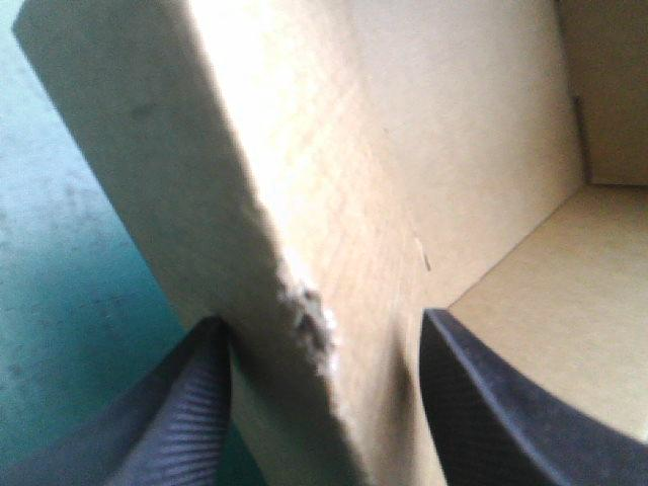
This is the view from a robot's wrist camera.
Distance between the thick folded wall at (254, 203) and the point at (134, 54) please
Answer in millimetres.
~34 millimeters
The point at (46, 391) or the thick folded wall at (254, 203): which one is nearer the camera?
the thick folded wall at (254, 203)
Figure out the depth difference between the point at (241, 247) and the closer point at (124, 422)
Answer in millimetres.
~21 millimeters
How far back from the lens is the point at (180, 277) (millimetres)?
~126 millimeters
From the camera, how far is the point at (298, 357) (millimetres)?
~101 millimeters
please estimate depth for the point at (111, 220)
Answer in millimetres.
~284 millimeters
